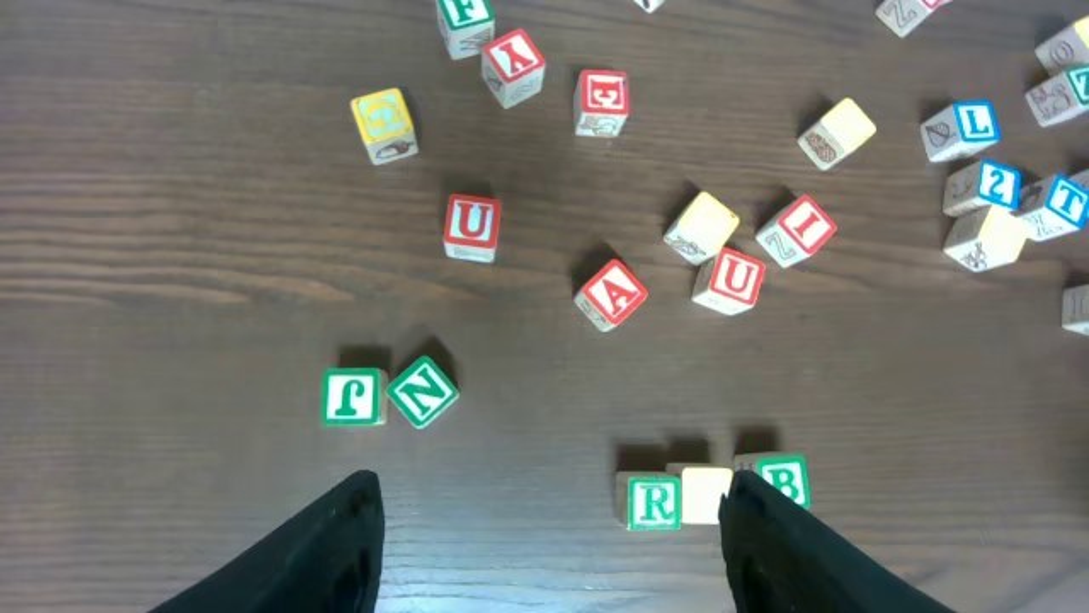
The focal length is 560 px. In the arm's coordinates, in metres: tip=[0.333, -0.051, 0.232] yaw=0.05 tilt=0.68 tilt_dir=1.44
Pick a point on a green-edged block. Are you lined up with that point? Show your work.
Green-edged block: at (421, 392)
Spot straight below the gripper: (488, 449)
Error right in the image ≈ -0.038 m
Error up in the image ≈ 0.032 m
Image right, in the arm's axes = (cos(yaw), sin(yaw)) = (cos(0.05), sin(0.05)) = (0.999, 0.050)
Image up, in the arm's axes = (-sin(yaw), cos(yaw)) = (-0.050, 0.999)
Move = error right × image right + error up × image up = -0.038 × (0.999, 0.050) + 0.032 × (-0.050, 0.999) = (-0.040, 0.030) m
New position = tip + move = (0.333, -0.051) + (-0.040, 0.030) = (0.293, -0.021) m
Distance to move = √((-0.040)² + 0.030²) = 0.050 m
Lined up (within 0.02 m)? 0.050 ≥ 0.02, so no
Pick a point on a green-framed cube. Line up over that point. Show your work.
Green-framed cube: at (649, 491)
Spot straight below the gripper: (488, 449)
Error right in the image ≈ 0.088 m
Error up in the image ≈ -0.020 m
Image right, in the arm's axes = (cos(yaw), sin(yaw)) = (cos(0.05), sin(0.05)) = (0.999, 0.050)
Image up, in the arm's axes = (-sin(yaw), cos(yaw)) = (-0.050, 0.999)
Move = error right × image right + error up × image up = 0.088 × (0.999, 0.050) + (-0.020) × (-0.050, 0.999) = (0.089, -0.016) m
New position = tip + move = (0.333, -0.051) + (0.089, -0.016) = (0.422, -0.067) m
Distance to move = √(0.089² + (-0.016)²) = 0.090 m
Lined up before the move (within 0.02 m)? 0.090 ≥ 0.02, so no
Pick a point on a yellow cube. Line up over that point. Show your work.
Yellow cube: at (844, 128)
Spot straight below the gripper: (488, 449)
Error right in the image ≈ 0.227 m
Error up in the image ≈ 0.207 m
Image right, in the arm's axes = (cos(yaw), sin(yaw)) = (cos(0.05), sin(0.05)) = (0.999, 0.050)
Image up, in the arm's axes = (-sin(yaw), cos(yaw)) = (-0.050, 0.999)
Move = error right × image right + error up × image up = 0.227 × (0.999, 0.050) + 0.207 × (-0.050, 0.999) = (0.216, 0.218) m
New position = tip + move = (0.333, -0.051) + (0.216, 0.218) = (0.549, 0.167) m
Distance to move = √(0.216² + 0.218²) = 0.307 m
Lined up before the move (within 0.02 m)? 0.307 ≥ 0.02, so no
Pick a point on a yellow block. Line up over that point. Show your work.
Yellow block: at (383, 120)
Spot straight below the gripper: (488, 449)
Error right in the image ≈ -0.069 m
Error up in the image ≈ 0.191 m
Image right, in the arm's axes = (cos(yaw), sin(yaw)) = (cos(0.05), sin(0.05)) = (0.999, 0.050)
Image up, in the arm's axes = (-sin(yaw), cos(yaw)) = (-0.050, 0.999)
Move = error right × image right + error up × image up = -0.069 × (0.999, 0.050) + 0.191 × (-0.050, 0.999) = (-0.078, 0.187) m
New position = tip + move = (0.333, -0.051) + (-0.078, 0.187) = (0.255, 0.136) m
Distance to move = √((-0.078)² + 0.187²) = 0.203 m
Lined up before the move (within 0.02 m)? 0.203 ≥ 0.02, so no
